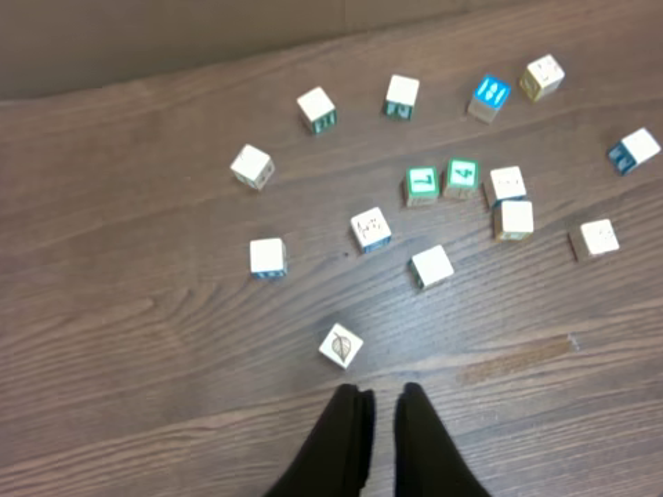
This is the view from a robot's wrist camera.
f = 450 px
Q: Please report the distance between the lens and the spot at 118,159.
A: That's 50.2 centimetres.
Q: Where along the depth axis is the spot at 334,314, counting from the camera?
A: Close to 44.2 centimetres.
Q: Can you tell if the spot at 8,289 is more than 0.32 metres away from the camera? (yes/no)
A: yes
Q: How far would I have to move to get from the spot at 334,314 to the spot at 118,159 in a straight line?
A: About 28.9 centimetres, straight-line.
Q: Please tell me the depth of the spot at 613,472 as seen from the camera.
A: The camera is 38.6 centimetres from the spot at 613,472.
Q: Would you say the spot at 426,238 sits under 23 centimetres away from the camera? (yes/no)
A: no
